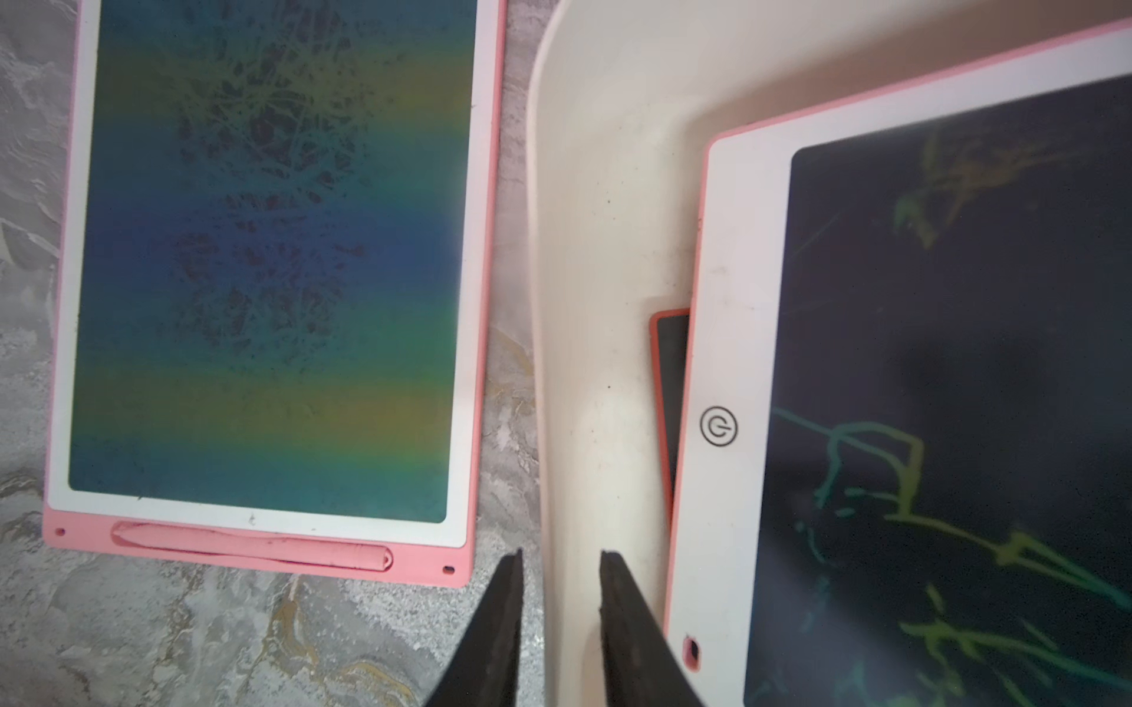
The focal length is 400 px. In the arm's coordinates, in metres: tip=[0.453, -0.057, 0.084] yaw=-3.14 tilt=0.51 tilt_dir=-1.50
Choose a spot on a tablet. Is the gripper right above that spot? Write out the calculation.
Tablet: at (902, 534)
Spot straight below the gripper: (568, 488)
Gap right in the picture ≈ 0.083 m
Gap up in the picture ≈ 0.008 m, ignoring height (the point only appears below the landing spot because of the viewpoint)
Picture right, in the arm's axes = (cos(yaw), sin(yaw)) = (cos(-3.14), sin(-3.14)) = (-1.000, -0.002)
Picture up, in the arm's axes = (-sin(yaw), cos(yaw)) = (0.002, -1.000)
Move = gap right × picture right + gap up × picture up = 0.083 × (-1.000, -0.002) + 0.008 × (0.002, -1.000) = (-0.083, -0.008) m
Goal = tip + move = (0.453, -0.057) + (-0.083, -0.008) = (0.370, -0.065) m
Distance to move = √((-0.083)² + (-0.008)²) = 0.083 m
Lined up (within 0.02 m)? 0.083 ≥ 0.02, so no
